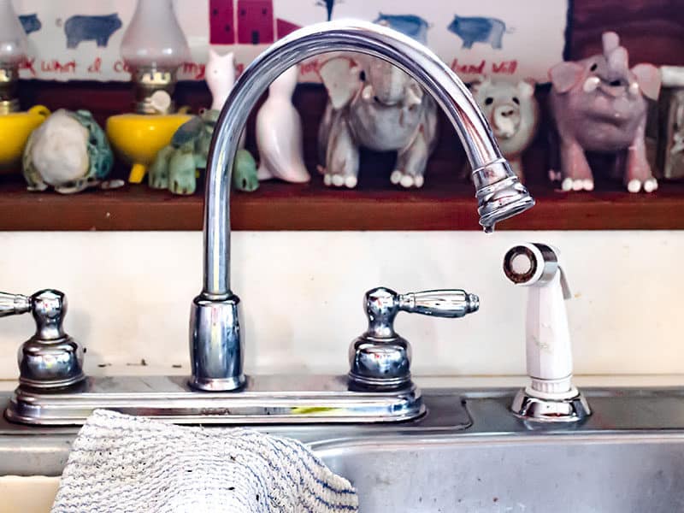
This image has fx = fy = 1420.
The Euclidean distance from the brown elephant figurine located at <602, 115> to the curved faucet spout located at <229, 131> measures 11 inches.
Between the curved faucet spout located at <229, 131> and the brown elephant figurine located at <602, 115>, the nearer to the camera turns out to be the curved faucet spout.
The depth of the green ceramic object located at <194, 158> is 39 inches.
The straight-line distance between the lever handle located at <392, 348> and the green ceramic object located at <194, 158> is 8 inches.
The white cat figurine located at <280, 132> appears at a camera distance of 40 inches.
